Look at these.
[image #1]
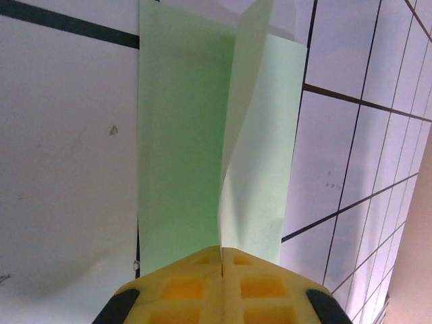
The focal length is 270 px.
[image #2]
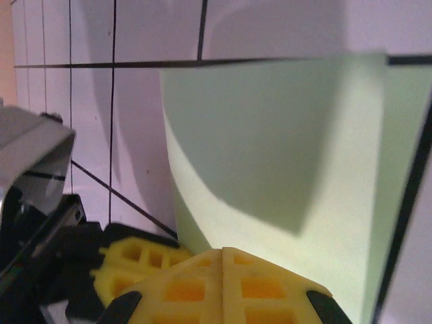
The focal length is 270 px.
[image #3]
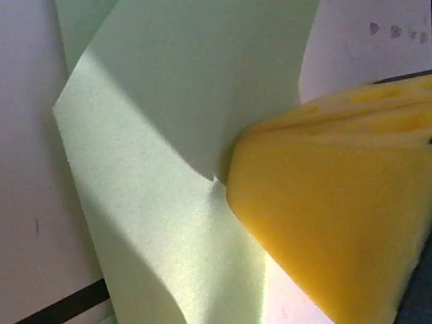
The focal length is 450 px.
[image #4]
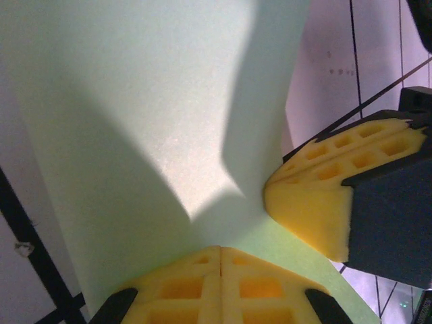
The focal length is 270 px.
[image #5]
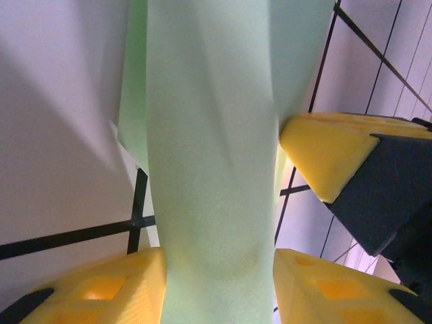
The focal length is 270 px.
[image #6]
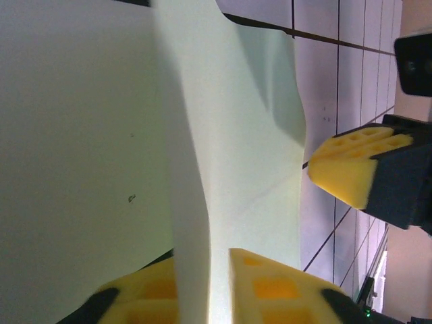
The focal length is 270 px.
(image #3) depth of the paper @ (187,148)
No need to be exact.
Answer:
8 cm
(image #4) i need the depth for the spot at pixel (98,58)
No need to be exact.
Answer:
7 cm
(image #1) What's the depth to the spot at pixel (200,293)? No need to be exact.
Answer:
7 cm
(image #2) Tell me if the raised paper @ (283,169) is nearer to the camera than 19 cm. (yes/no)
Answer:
yes
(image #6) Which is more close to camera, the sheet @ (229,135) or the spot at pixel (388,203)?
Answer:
the sheet @ (229,135)
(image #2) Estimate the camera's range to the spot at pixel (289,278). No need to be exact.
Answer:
7 cm
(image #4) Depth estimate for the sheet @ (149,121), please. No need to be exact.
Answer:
8 cm
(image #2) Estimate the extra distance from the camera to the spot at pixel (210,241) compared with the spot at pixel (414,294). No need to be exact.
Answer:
6 cm
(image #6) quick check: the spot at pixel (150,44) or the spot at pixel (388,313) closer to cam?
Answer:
the spot at pixel (150,44)
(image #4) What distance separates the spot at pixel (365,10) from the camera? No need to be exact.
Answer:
18 cm
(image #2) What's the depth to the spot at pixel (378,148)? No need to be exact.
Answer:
8 cm
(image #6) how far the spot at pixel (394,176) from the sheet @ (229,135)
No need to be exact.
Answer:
10 cm
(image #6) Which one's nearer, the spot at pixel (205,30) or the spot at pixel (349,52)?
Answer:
the spot at pixel (205,30)
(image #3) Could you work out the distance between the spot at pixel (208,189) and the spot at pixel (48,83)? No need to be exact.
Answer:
4 cm
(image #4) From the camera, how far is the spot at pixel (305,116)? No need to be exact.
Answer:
14 cm
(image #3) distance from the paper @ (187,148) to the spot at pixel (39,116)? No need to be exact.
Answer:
3 cm
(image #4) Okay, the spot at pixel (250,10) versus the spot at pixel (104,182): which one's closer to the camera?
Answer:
the spot at pixel (104,182)
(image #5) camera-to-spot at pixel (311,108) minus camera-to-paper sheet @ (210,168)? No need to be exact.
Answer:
5 cm
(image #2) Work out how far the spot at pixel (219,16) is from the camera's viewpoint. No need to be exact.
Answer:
12 cm
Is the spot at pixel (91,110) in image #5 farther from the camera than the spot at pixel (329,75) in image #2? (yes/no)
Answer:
no
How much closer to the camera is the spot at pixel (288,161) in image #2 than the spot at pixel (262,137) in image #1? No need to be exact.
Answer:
3 cm
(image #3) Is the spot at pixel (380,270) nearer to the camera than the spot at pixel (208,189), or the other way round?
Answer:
the spot at pixel (380,270)
